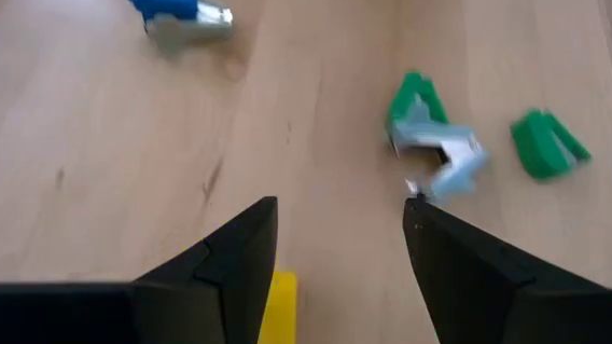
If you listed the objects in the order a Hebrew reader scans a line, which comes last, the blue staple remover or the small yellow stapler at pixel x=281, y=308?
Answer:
the blue staple remover
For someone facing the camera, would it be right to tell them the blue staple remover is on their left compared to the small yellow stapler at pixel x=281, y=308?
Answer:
no
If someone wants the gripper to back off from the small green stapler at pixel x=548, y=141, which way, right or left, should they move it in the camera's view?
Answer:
left
